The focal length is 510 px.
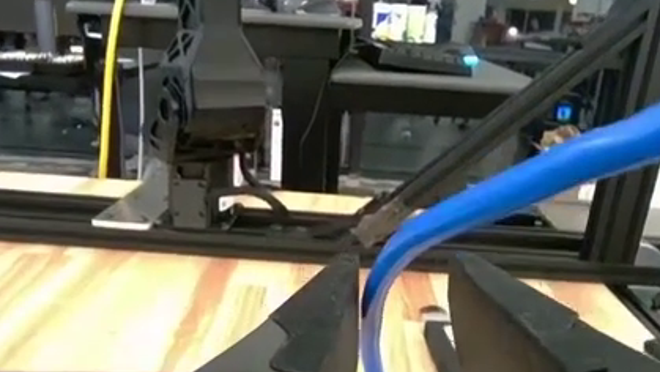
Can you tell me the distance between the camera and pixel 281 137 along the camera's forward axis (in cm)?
83.0

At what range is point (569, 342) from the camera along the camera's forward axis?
6.3cm

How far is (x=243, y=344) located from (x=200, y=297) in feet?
1.058

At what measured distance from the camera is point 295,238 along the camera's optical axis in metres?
0.432

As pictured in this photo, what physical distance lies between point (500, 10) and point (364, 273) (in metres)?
3.195

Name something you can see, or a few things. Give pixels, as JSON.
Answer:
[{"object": "blue cable", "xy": [577, 159]}]

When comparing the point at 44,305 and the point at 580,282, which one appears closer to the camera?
the point at 44,305

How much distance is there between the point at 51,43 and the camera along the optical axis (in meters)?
1.699

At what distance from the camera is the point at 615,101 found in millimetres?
401

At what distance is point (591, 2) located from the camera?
10.451ft

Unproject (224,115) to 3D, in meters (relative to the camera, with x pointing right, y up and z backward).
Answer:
(-0.080, 0.053, -0.392)

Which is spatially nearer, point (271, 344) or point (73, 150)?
point (271, 344)

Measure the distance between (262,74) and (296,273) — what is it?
0.530 feet

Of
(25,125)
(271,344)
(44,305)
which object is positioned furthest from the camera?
(25,125)

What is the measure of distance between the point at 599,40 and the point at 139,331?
38.2cm

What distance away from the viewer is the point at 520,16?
320.9 cm

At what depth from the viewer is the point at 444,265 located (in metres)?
0.432

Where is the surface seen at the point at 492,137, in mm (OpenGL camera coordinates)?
(127, 37, -395)
